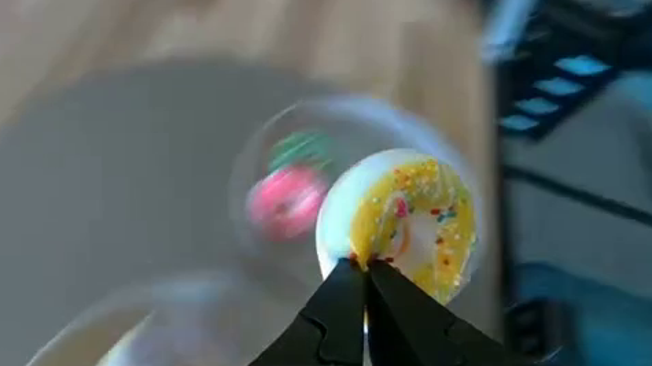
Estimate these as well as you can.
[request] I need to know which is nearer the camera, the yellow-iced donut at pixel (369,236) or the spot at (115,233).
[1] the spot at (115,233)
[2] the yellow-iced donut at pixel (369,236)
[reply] [2]
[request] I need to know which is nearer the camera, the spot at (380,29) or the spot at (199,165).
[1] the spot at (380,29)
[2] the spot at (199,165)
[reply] [2]
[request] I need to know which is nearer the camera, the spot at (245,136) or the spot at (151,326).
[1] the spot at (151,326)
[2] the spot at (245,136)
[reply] [1]
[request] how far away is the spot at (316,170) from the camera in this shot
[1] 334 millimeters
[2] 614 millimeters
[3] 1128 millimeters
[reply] [1]
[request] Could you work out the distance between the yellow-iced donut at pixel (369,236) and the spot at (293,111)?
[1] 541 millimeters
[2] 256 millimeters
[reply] [2]
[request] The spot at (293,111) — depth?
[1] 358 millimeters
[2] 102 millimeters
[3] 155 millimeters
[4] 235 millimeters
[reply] [1]
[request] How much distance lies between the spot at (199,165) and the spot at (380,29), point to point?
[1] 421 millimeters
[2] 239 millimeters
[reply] [2]
